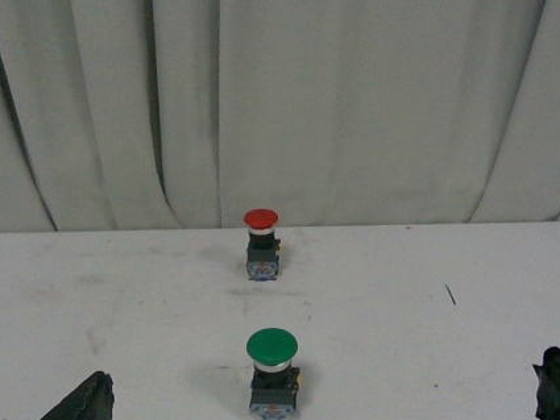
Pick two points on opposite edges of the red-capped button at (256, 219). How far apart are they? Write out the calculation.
Physical size ~ 3.6 cm
Edges: (244, 219), (277, 219)
Apparent size = 277 - 244 = 33 px
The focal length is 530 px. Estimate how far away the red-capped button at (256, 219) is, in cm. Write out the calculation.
Depth = focal length * physical size / apparent size = 530 * 3.6 / 33 = 57.8 cm
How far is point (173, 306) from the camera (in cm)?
57.2
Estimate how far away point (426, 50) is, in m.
0.568
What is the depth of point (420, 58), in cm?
57.2
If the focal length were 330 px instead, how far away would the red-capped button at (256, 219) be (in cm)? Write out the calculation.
Depth = focal length * physical size / apparent size = 330 * 3.6 / 33 = 36.0 cm
